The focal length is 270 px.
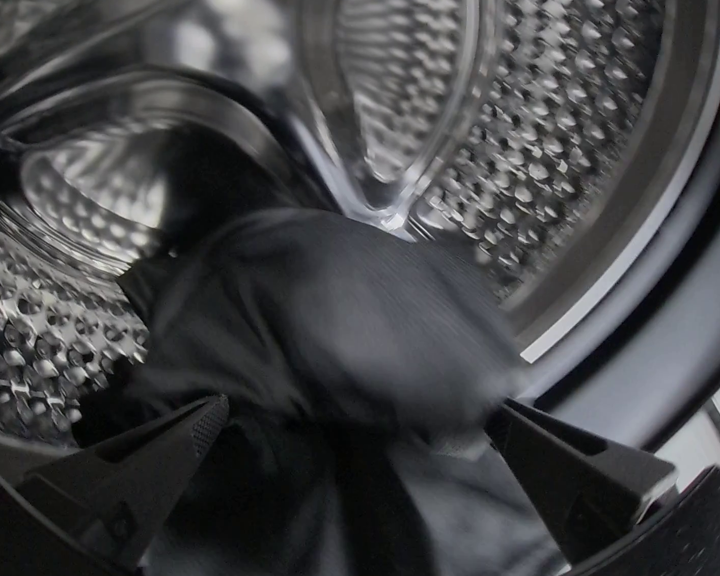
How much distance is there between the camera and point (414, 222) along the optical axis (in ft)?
1.077

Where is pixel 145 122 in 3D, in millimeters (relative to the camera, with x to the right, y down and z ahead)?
(-154, -116, 133)

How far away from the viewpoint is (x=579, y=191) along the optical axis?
199 millimetres

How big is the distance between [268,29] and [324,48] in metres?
0.042

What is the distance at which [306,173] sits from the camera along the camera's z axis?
0.224 metres

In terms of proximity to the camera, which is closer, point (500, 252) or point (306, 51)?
point (306, 51)

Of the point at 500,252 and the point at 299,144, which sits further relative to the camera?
the point at 500,252

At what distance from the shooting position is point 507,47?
188 mm

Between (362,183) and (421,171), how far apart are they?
84mm

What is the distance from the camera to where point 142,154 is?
0.147 m

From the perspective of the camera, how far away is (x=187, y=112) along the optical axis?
14.1cm

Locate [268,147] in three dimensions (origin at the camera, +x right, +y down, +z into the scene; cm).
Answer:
(-7.3, -11.1, 18.6)

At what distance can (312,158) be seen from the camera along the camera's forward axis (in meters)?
0.213

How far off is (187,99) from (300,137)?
9.2 cm

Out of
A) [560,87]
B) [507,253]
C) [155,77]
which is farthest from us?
[507,253]

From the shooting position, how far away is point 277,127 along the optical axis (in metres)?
0.178

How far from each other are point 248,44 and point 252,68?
17 millimetres

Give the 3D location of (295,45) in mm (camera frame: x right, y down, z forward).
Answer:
(-42, -165, 133)

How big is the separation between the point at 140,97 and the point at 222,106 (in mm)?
60

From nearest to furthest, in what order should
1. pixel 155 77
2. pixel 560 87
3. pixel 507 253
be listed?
1. pixel 155 77
2. pixel 560 87
3. pixel 507 253

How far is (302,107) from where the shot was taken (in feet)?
0.568

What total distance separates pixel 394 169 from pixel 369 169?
36 millimetres

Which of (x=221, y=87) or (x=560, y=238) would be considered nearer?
(x=221, y=87)
